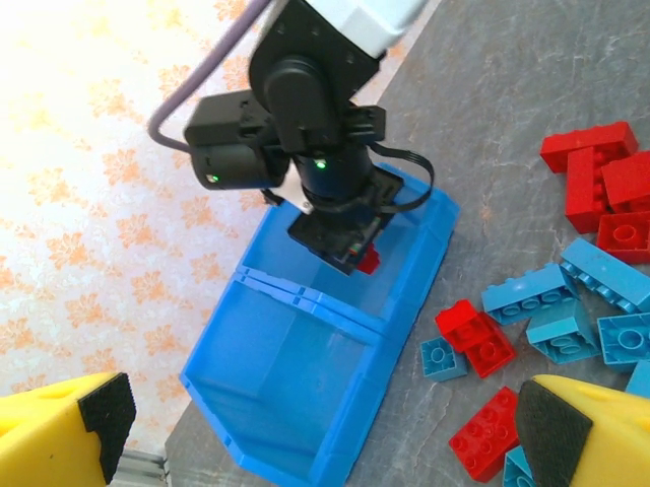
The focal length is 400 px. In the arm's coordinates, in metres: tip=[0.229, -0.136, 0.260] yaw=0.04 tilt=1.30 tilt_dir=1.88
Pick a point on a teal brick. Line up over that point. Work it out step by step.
Teal brick: at (627, 338)
Where the gripper would land: below the image
Error right in the image ≈ 0.040 m
Error up in the image ≈ 0.090 m
Image right, in the arm's axes = (cos(yaw), sin(yaw)) = (cos(0.04), sin(0.04)) = (0.999, 0.040)
Image up, in the arm's axes = (-sin(yaw), cos(yaw)) = (-0.040, 0.999)
Move = error right · image right + error up · image up = 0.040 · (0.999, 0.040) + 0.090 · (-0.040, 0.999) = (0.036, 0.092) m
Goal = tip + move = (0.229, -0.136) + (0.036, 0.092) = (0.265, -0.044) m
Distance to move = √(0.036² + 0.092²) = 0.099 m
Lined up before the move (within 0.02 m)? 0.099 ≥ 0.02, so no
